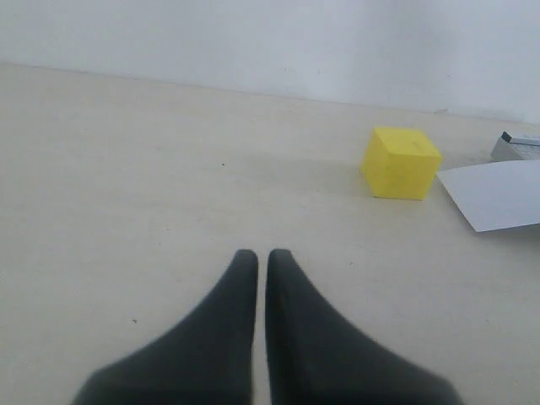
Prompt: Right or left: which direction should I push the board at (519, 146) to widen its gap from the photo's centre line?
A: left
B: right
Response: B

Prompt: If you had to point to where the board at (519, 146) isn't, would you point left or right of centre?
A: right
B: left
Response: B

